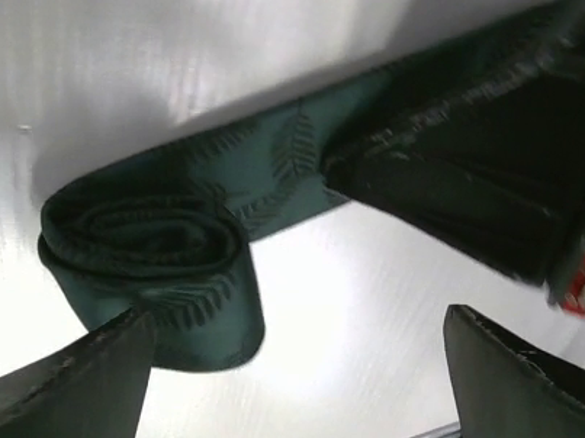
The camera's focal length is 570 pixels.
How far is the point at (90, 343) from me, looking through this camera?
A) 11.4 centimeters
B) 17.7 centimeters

A

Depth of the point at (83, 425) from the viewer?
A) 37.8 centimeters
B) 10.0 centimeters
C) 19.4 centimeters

B

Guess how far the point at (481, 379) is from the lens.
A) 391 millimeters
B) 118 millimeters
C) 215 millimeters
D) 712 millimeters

B

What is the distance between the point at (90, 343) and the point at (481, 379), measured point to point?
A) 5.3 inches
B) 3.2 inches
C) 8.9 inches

B

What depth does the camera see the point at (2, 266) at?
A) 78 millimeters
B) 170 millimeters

B

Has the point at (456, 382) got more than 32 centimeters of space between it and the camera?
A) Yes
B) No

B

